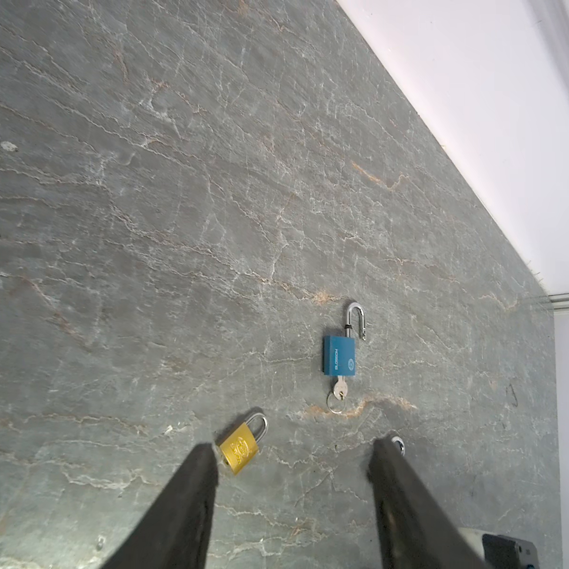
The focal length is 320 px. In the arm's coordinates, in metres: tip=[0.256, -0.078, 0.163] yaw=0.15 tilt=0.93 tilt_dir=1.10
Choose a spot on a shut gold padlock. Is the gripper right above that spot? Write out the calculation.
Shut gold padlock: pixel (240, 449)
Where the gripper would land: (141, 411)
Offset right in the image ~ 0.068 m
Offset up in the image ~ -0.030 m
Image right, in the arm's axes = (cos(yaw), sin(yaw)) = (cos(0.15), sin(0.15)) = (0.989, 0.149)
Image up, in the arm's axes = (-sin(yaw), cos(yaw)) = (-0.149, 0.989)
Move = offset right * image right + offset up * image up = 0.068 * (0.989, 0.149) + (-0.030) * (-0.149, 0.989) = (0.072, -0.020) m
Goal = tip + move = (0.256, -0.078) + (0.072, -0.020) = (0.328, -0.098) m
Distance to move = sqrt(0.072**2 + (-0.020)**2) = 0.075 m
Lined up (within 0.02 m)? 0.075 >= 0.02, so no
